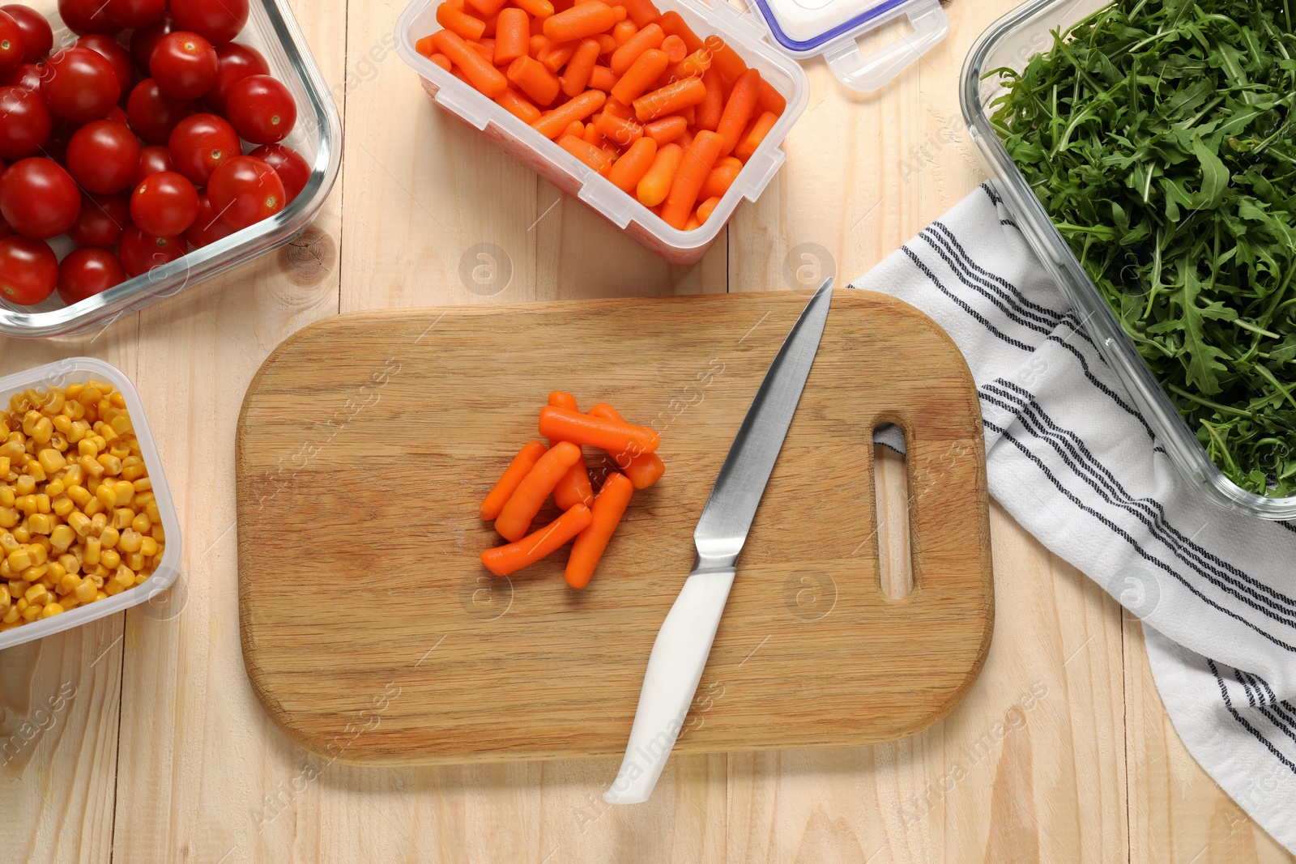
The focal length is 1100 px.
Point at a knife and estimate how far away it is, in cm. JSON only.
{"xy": [716, 563], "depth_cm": 45.6}
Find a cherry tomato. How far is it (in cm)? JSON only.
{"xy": [79, 86], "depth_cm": 44.3}
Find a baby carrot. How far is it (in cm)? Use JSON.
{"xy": [595, 432], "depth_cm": 43.8}
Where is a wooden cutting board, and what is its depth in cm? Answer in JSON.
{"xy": [554, 648], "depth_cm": 46.0}
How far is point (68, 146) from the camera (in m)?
0.454
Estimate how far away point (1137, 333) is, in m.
0.445
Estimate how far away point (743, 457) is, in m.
0.461
